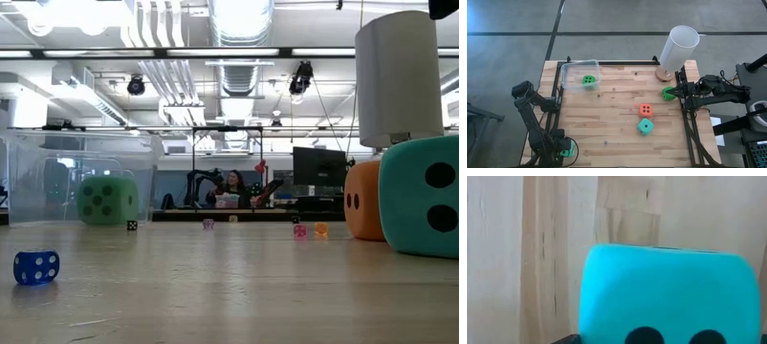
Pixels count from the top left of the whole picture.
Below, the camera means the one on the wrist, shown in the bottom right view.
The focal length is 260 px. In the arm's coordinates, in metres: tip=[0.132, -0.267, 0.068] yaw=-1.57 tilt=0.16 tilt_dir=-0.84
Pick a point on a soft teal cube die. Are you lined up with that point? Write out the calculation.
Soft teal cube die: at (667, 296)
Going straight down, the gripper lands at: (672, 343)
Offset right in the picture: about -0.004 m
Offset up in the picture: about 0.021 m
Picture right, in the arm's axes = (cos(yaw), sin(yaw)) = (cos(-1.57), sin(-1.57)) = (0.001, -1.000)
Picture up, in the arm's axes = (-sin(yaw), cos(yaw)) = (1.000, 0.001)
Move = offset right * picture right + offset up * picture up = -0.004 * (0.001, -1.000) + 0.021 * (1.000, 0.001) = (0.021, 0.004) m
Goal = tip + move = (0.132, -0.267) + (0.021, 0.004) = (0.153, -0.263) m
Length of the move = sqrt(0.021^2 + 0.004^2) = 0.021 m
Lined up (within 0.02 m)? 0.021 >= 0.02, so no
